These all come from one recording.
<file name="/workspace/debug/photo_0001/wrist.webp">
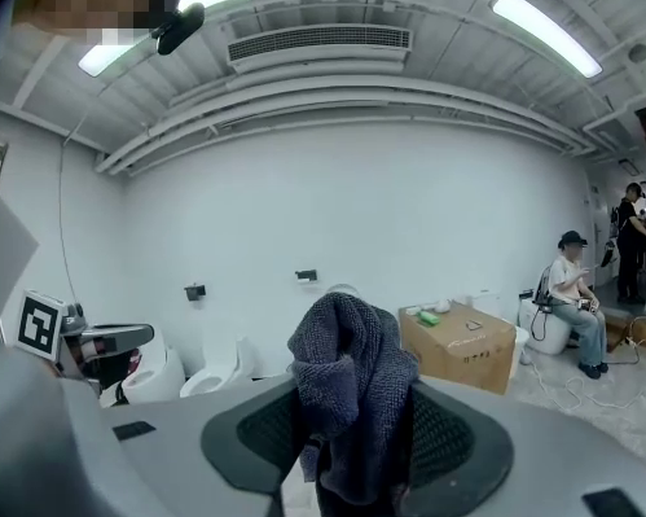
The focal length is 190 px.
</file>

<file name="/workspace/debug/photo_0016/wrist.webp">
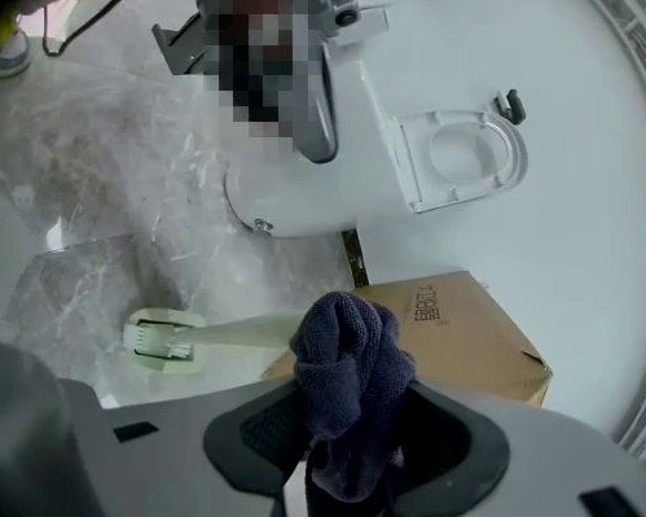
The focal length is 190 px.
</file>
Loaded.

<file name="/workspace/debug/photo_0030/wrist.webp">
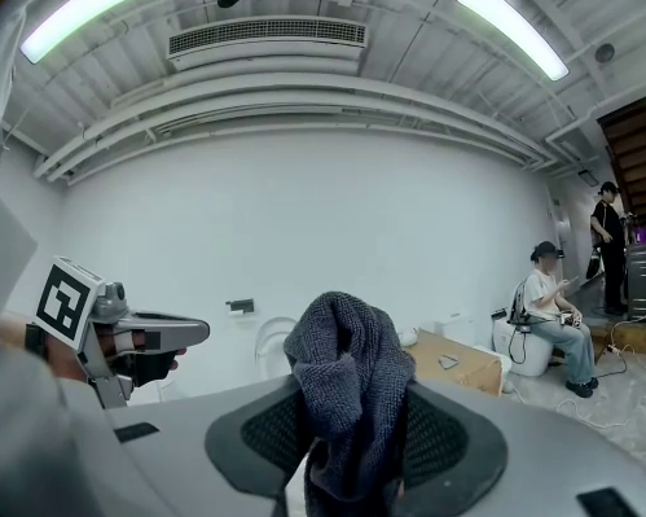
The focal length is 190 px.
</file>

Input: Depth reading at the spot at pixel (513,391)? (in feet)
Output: That's 3.0 feet.
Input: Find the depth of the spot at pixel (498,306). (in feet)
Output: It's roughly 5.0 feet from the lens.
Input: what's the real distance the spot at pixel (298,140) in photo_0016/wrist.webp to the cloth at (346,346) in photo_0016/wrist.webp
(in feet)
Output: It's about 0.4 feet.
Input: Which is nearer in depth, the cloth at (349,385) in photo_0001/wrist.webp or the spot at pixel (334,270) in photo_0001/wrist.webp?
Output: Pretty sure it's the cloth at (349,385) in photo_0001/wrist.webp.
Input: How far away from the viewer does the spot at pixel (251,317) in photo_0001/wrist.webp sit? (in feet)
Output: It's roughly 5.7 feet from the lens.
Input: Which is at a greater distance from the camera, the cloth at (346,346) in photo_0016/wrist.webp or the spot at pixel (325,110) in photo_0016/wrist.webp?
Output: The spot at pixel (325,110) in photo_0016/wrist.webp, it's more distant.
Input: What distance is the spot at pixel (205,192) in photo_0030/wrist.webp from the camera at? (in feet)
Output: It's roughly 4.6 feet from the lens.
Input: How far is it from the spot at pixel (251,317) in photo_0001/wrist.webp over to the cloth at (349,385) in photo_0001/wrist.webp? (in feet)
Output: They're about 6.1 feet apart.
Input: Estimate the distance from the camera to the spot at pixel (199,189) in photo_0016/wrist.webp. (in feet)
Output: Approximately 1.5 feet.
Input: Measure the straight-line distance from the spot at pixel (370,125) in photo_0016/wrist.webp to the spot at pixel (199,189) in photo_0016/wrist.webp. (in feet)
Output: The distance is about 1.4 feet.
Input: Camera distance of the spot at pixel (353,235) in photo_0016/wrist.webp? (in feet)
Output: Around 3.7 feet.
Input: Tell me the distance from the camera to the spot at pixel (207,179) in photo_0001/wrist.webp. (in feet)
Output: Its depth is about 5.8 feet.
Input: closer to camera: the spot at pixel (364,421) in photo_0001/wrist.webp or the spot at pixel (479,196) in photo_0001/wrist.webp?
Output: The spot at pixel (364,421) in photo_0001/wrist.webp, it seems.
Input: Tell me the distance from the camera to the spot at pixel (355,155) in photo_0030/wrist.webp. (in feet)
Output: Depth: 5.1 feet.
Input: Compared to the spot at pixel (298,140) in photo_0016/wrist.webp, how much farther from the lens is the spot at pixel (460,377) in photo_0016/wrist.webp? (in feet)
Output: It's 0.4 feet farther away.
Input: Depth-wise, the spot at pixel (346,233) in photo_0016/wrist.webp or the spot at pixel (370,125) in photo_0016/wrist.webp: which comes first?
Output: That's the spot at pixel (370,125) in photo_0016/wrist.webp.
